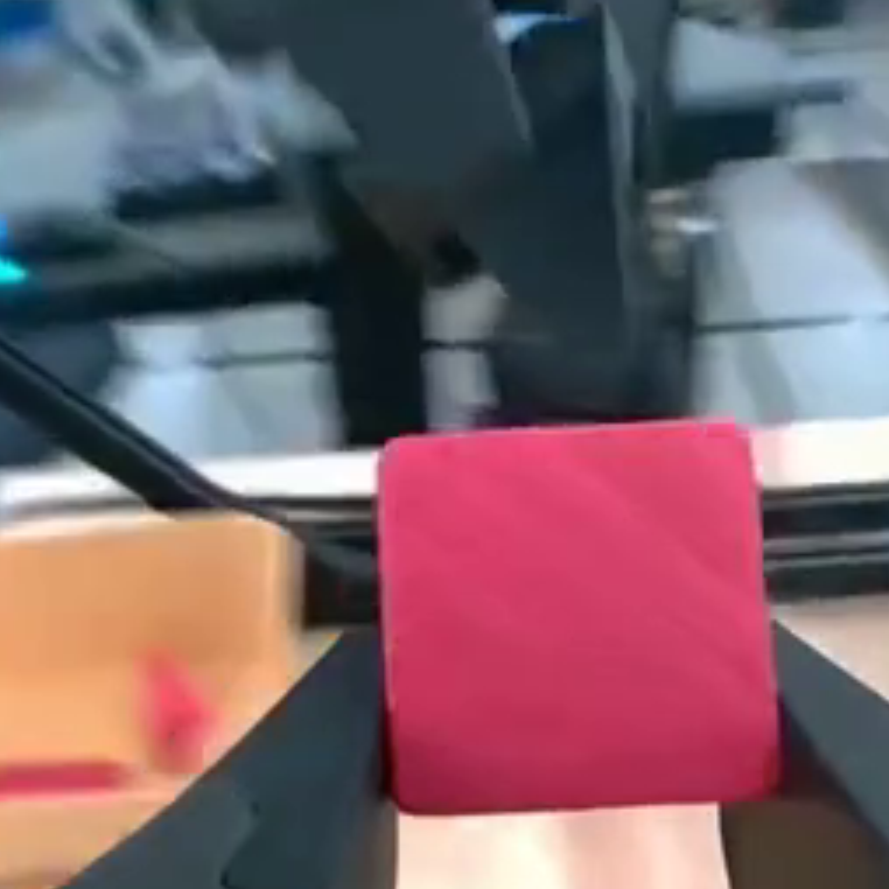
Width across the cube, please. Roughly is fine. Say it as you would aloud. one inch
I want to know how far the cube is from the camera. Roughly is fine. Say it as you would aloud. three inches
